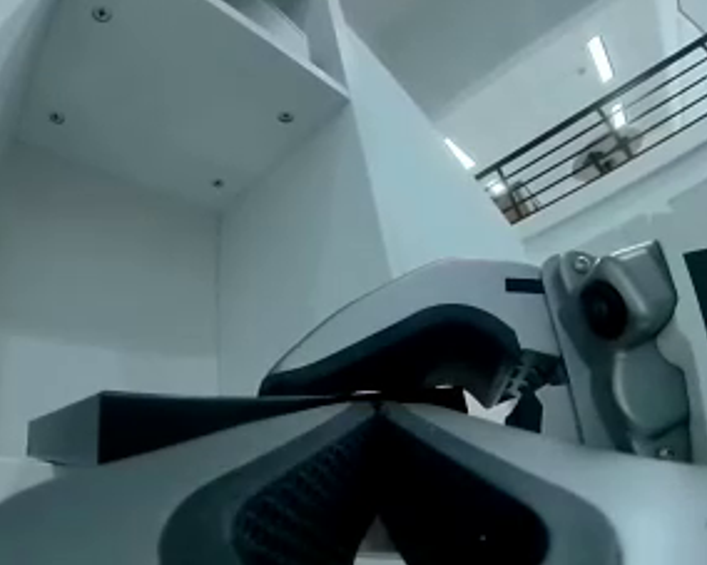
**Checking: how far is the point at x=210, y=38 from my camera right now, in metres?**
Approximately 0.258 metres.

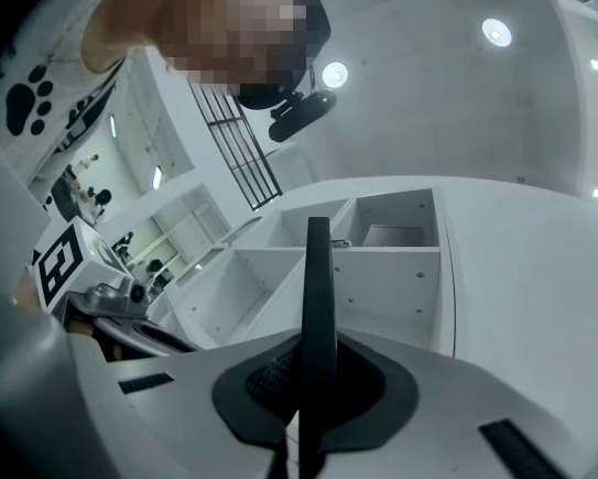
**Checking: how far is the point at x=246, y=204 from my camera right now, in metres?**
Approximately 2.781 metres.

